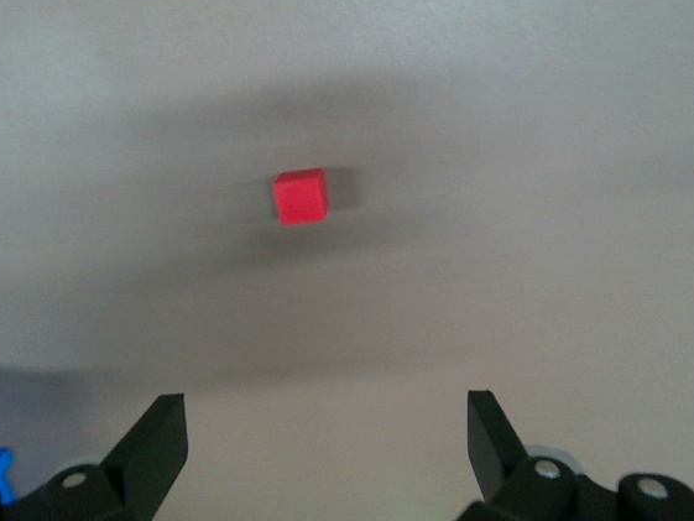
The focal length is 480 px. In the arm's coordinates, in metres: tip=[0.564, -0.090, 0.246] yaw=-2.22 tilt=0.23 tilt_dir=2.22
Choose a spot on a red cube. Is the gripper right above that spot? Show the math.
Red cube: pixel (299, 196)
Spot straight below the gripper: (362, 196)
Offset right in the image ≈ -0.046 m
Offset up in the image ≈ 0.009 m
Image right, in the arm's axes = (cos(yaw), sin(yaw)) = (cos(-2.22), sin(-2.22)) = (-0.605, -0.797)
Image up, in the arm's axes = (-sin(yaw), cos(yaw)) = (0.797, -0.605)
Move = offset right * image right + offset up * image up = -0.046 * (-0.605, -0.797) + 0.009 * (0.797, -0.605) = (0.035, 0.031) m
New position = tip + move = (0.564, -0.090) + (0.035, 0.031) = (0.599, -0.059) m
Length of the move = sqrt(0.035^2 + 0.031^2) = 0.047 m
Lined up (within 0.02 m)? 0.047 >= 0.02, so no
